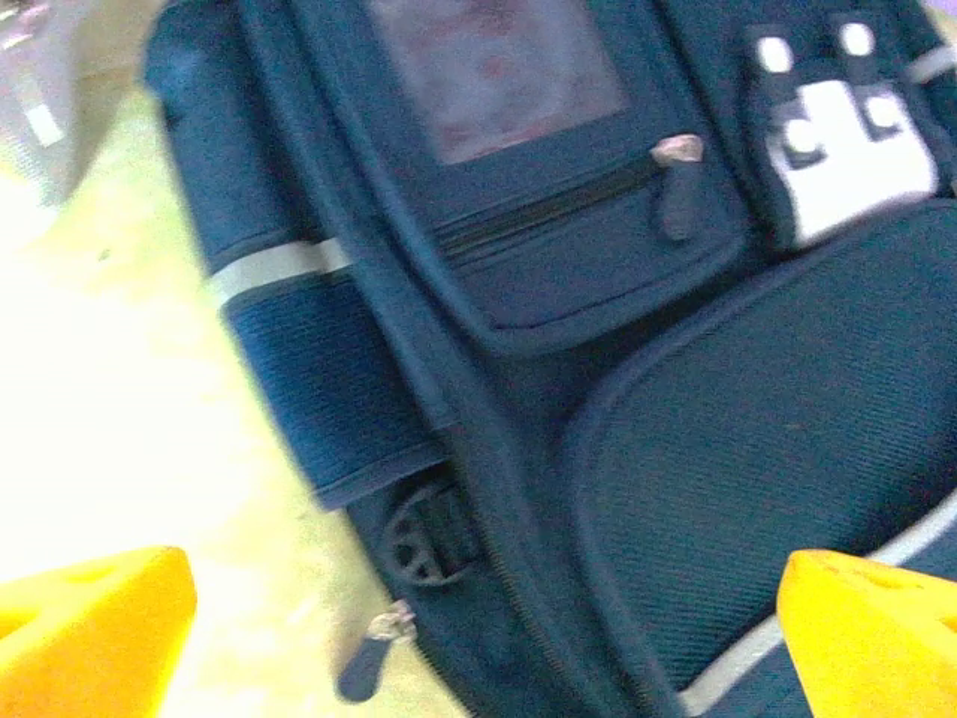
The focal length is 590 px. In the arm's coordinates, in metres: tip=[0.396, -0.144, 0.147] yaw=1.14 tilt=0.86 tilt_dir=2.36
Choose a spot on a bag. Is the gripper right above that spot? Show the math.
Bag: at (583, 283)
Where the gripper would land: (361, 532)
Gap right in the image ≈ 0.058 m
Gap up in the image ≈ 0.080 m
Image right, in the arm's axes = (cos(yaw), sin(yaw)) = (cos(1.14), sin(1.14)) = (0.418, 0.909)
Image up, in the arm's axes = (-sin(yaw), cos(yaw)) = (-0.909, 0.418)
Move = gap right × image right + gap up × image up = 0.058 × (0.418, 0.909) + 0.080 × (-0.909, 0.418) = (-0.048, 0.086) m
New position = tip + move = (0.396, -0.144) + (-0.048, 0.086) = (0.348, -0.058) m
Length of the move = √((-0.048)² + 0.086²) = 0.098 m
Lined up (within 0.02 m)? 0.098 ≥ 0.02, so no
